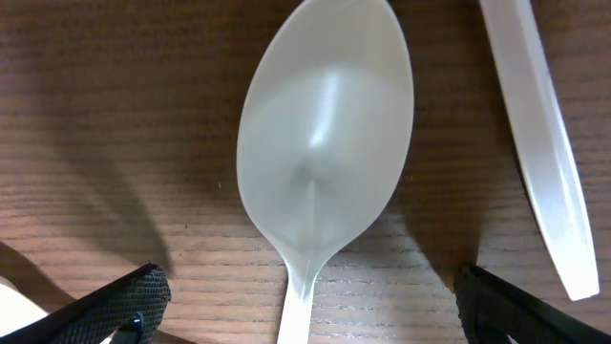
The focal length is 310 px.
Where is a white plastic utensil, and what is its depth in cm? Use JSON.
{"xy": [326, 124], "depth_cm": 7.4}
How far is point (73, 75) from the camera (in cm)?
7.6
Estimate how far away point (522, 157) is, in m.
0.077
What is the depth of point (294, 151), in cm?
7.7
